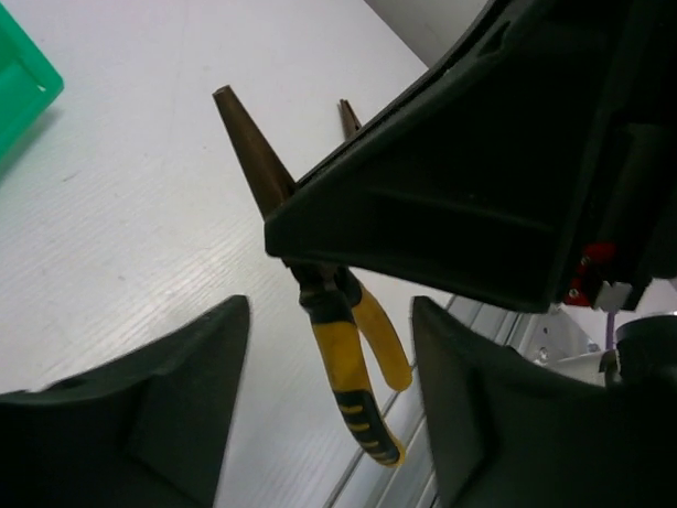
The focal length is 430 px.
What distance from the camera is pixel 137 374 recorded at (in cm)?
8.1

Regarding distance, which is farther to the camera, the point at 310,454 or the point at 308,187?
the point at 310,454

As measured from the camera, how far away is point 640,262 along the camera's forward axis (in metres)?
0.10

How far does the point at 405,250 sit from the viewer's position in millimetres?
116

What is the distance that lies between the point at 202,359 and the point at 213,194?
251mm

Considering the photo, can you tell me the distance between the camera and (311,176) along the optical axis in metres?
0.15

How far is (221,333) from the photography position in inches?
4.46

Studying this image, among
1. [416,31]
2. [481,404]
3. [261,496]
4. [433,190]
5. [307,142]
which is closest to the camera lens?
[481,404]

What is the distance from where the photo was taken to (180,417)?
86 mm

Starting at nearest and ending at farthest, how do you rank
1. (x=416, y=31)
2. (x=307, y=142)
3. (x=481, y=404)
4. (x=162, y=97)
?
(x=481, y=404) < (x=162, y=97) < (x=307, y=142) < (x=416, y=31)

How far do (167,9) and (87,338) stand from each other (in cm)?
29.4

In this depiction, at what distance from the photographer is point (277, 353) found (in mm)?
307

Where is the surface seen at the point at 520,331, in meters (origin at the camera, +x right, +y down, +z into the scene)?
(0.177, 0.075, 0.413)

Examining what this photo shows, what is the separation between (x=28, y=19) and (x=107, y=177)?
138mm

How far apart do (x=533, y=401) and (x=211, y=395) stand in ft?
0.25

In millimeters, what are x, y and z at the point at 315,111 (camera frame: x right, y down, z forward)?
(-22, -136, 414)

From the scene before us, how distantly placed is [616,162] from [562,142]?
0.01 metres

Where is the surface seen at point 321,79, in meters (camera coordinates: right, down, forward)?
(-0.017, -0.175, 0.434)

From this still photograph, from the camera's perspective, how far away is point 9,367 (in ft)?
0.77

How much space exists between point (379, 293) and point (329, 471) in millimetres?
143

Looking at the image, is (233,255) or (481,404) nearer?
(481,404)

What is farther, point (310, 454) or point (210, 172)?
point (210, 172)

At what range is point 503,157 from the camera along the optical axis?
0.312 feet
